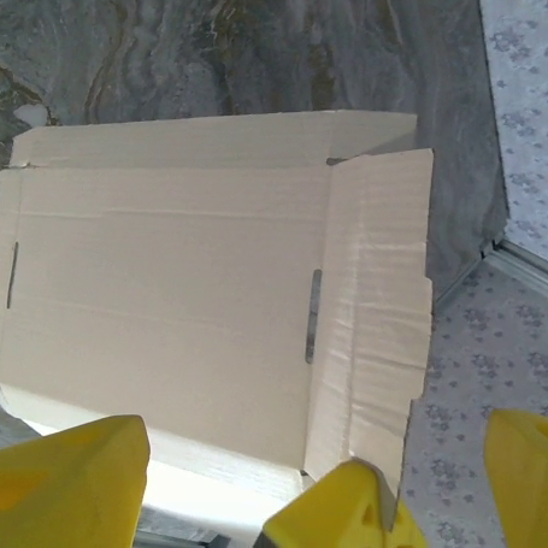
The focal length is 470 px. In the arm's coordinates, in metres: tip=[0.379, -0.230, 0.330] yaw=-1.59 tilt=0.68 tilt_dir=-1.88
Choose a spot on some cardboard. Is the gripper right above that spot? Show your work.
Cardboard: at (158, 249)
Where the gripper would land: (10, 86)
Error right in the image: about 0.022 m
Error up in the image: about -0.048 m
Image right, in the arm's axes = (cos(yaw), sin(yaw)) = (cos(-1.59), sin(-1.59)) = (-0.019, -1.000)
Image up, in the arm's axes = (-sin(yaw), cos(yaw)) = (1.000, -0.019)
Move = error right * image right + error up * image up = 0.022 * (-0.019, -1.000) + (-0.048) * (1.000, -0.019) = (-0.048, -0.021) m
Goal = tip + move = (0.379, -0.230) + (-0.048, -0.021) = (0.331, -0.251) m
Distance to move = sqrt((-0.048)^2 + (-0.021)^2) = 0.052 m
Lined up (within 0.02 m)? 0.052 >= 0.02, so no
